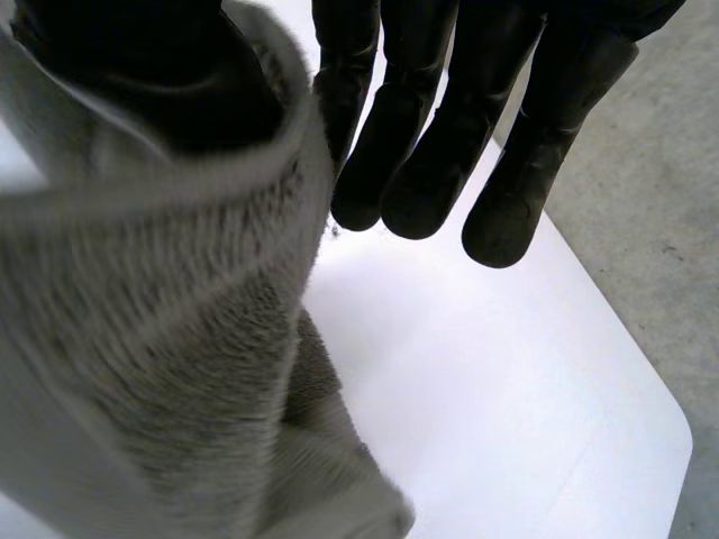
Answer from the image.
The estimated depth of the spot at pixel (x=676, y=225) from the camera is 57cm.
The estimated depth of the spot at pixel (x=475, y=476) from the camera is 35cm.
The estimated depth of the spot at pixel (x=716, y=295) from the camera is 56cm.
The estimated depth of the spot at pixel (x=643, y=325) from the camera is 63cm.
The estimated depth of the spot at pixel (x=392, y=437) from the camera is 33cm.
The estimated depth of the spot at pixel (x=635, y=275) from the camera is 62cm.
